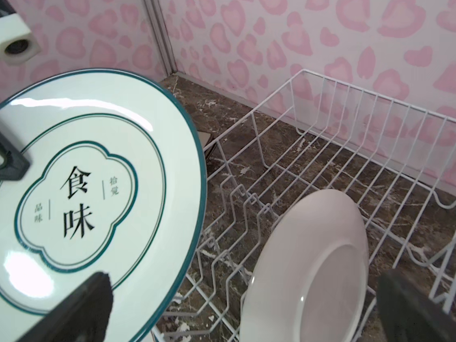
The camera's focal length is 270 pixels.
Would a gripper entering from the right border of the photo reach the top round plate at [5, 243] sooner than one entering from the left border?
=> No.
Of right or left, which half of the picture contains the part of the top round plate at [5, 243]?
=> Left.
